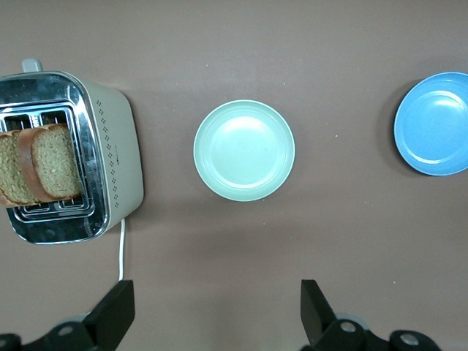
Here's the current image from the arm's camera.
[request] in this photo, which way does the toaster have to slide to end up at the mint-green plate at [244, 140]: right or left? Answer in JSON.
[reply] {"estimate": "right"}
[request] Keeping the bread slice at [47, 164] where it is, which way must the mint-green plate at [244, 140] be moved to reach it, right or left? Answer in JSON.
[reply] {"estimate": "left"}
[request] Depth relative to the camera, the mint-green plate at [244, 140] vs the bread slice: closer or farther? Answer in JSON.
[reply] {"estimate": "farther"}
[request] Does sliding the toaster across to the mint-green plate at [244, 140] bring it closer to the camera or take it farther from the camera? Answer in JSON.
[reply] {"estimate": "farther"}
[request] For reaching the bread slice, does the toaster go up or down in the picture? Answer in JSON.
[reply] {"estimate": "down"}
